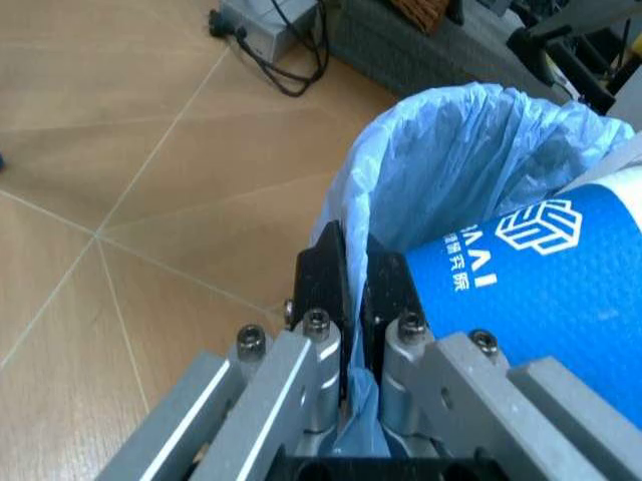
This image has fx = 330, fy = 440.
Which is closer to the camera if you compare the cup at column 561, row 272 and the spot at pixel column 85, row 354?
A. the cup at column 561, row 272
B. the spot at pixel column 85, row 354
A.
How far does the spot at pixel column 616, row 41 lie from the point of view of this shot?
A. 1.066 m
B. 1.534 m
B.
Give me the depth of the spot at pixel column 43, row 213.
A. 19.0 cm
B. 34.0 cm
B.
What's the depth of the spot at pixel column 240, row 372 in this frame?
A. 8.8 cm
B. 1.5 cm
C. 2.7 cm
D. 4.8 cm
A.
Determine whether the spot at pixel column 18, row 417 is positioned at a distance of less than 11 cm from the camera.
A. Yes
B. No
B.
